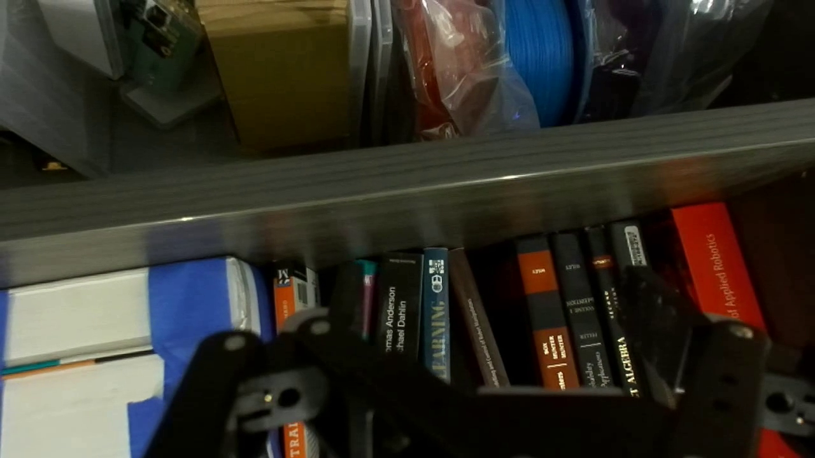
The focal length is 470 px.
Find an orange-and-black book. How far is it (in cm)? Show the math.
Pixel: (541, 306)
Edges: (529, 317), (562, 310)
Size in pixels = sqrt((562 - 529)^2 + (317 - 310)^2) = 34 px
Physical size: about 2.8 cm
Distance from the camera = focal length * physical size / size in pixels = 470 * 2.8 / 34 = 38.7 cm
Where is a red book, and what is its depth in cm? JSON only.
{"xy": [719, 261], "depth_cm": 37.8}
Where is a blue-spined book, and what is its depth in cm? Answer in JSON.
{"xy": [437, 306], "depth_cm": 37.6}
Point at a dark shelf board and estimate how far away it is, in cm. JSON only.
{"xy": [407, 177], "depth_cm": 22.2}
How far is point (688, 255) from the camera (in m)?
0.378
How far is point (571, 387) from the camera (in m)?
0.375
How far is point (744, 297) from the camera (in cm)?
37.2
